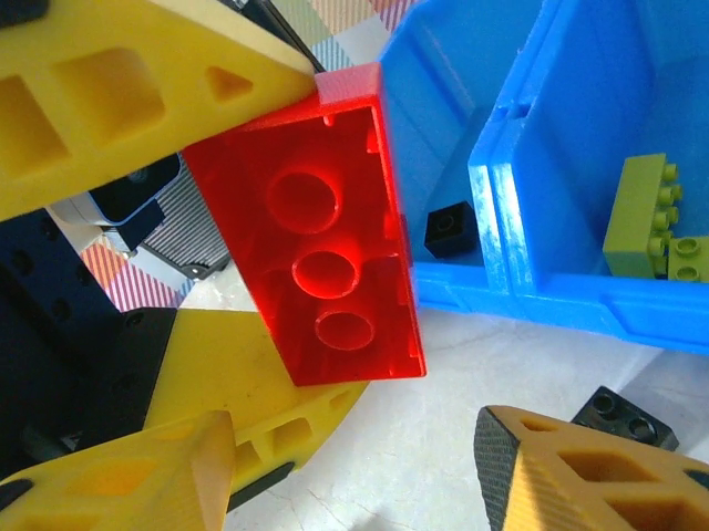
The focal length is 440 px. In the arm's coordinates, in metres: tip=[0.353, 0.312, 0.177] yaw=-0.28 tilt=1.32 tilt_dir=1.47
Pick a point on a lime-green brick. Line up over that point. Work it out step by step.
Lime-green brick: pixel (638, 235)
Going straight down, the gripper lands at: (356, 430)
Gap right in the image ~ 0.085 m
Gap up in the image ~ 0.121 m
Image right, in the arm's axes = (cos(yaw), sin(yaw)) = (cos(-0.28), sin(-0.28)) = (0.961, -0.276)
Image up, in the arm's axes = (-sin(yaw), cos(yaw)) = (0.276, 0.961)
Move = gap right * image right + gap up * image up = 0.085 * (0.961, -0.276) + 0.121 * (0.276, 0.961) = (0.115, 0.093) m
New position = tip + move = (0.353, 0.312) + (0.115, 0.093) = (0.468, 0.405) m
Distance to move = sqrt(0.115**2 + 0.093**2) = 0.148 m
Lined up before the move (within 0.02 m)? 0.148 >= 0.02, so no
